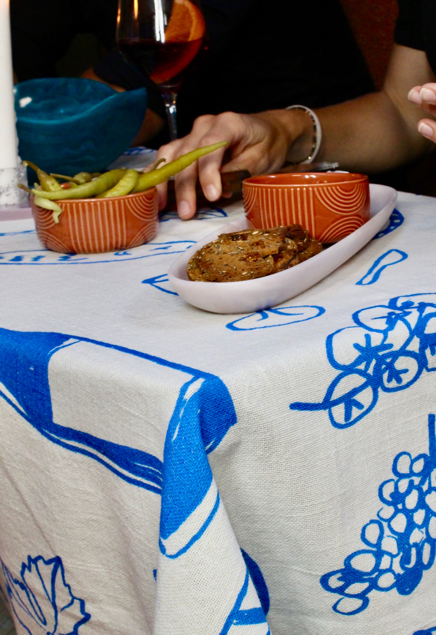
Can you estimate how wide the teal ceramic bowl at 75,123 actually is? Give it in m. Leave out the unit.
0.141
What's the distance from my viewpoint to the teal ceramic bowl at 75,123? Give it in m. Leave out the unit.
0.929
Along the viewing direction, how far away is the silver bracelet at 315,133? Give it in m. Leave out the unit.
1.095
